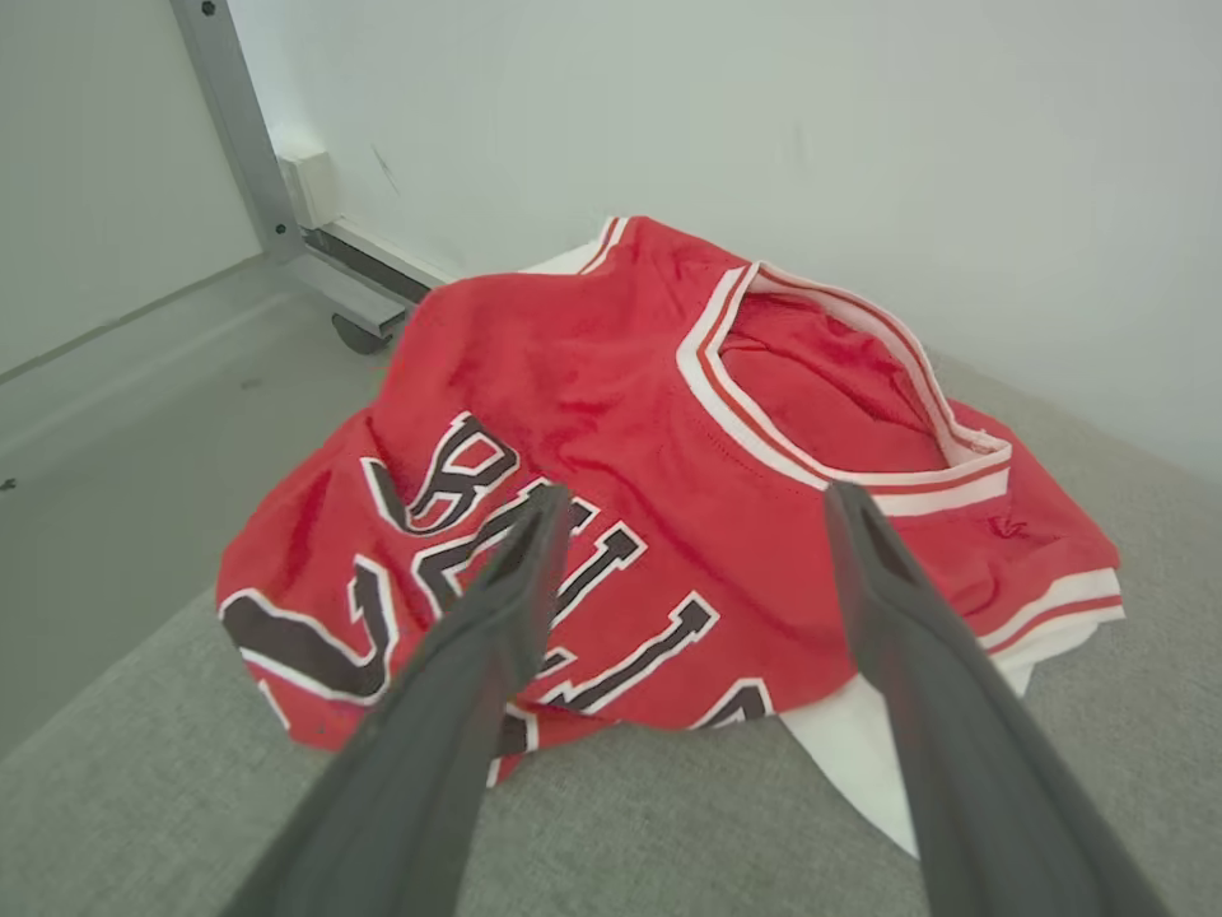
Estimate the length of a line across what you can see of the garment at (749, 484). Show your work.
Physical size: about 28.9 cm
Edge pixels: (248, 522), (1035, 463)
Size in pixels = sqrt((1035 - 248)^2 + (522 - 463)^2) = 789 px
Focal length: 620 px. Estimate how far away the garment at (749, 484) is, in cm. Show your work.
Depth = focal length * physical size / size in pixels = 620 * 28.9 / 789 = 22.7 cm
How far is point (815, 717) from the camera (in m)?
0.184
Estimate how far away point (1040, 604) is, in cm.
21.0
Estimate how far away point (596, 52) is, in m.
0.479
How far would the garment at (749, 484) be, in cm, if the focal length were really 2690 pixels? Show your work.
Depth = focal length * physical size / size in pixels = 2690 * 28.9 / 789 = 98.5 cm
